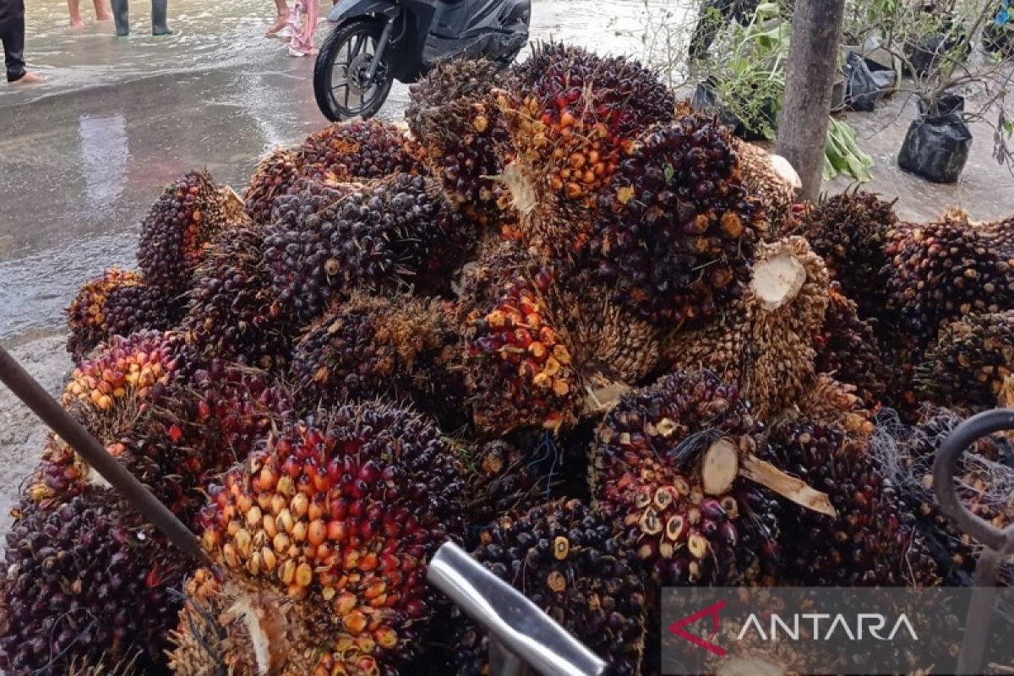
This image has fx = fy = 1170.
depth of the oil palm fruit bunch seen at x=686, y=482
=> 2.35 meters.
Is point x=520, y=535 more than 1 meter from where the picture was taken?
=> Yes.
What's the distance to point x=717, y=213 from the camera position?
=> 2.48 meters.
